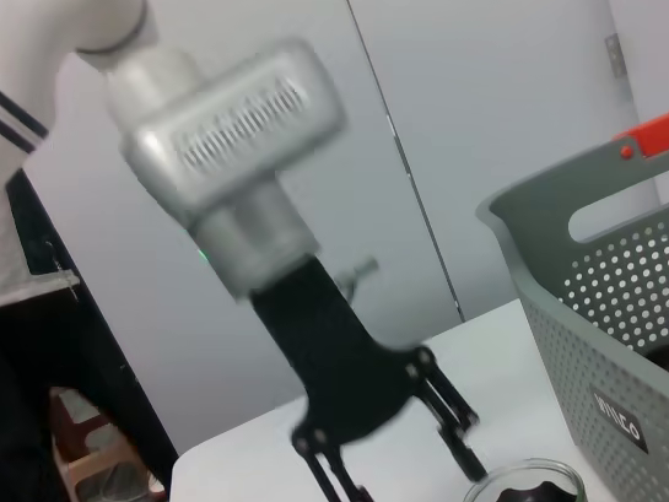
Looking at this photo, what's the depth of the point at (340, 216), in centimetres? Number only.

85.4

Looking at this photo, what's the depth of the point at (139, 200), in centimetres? Number only.

84.9

Looking at this photo, what's the depth of the point at (351, 189), in centimetres? Number only.

84.4

Looking at this photo, what's the depth of the point at (17, 55), in centimetres? Number only.

40.2

Looking at this photo, what's the depth of the point at (377, 413), in centimetres? Number only.

42.4

Looking at this photo, what's the depth of the point at (572, 166), in centimetres? Number only.

53.5

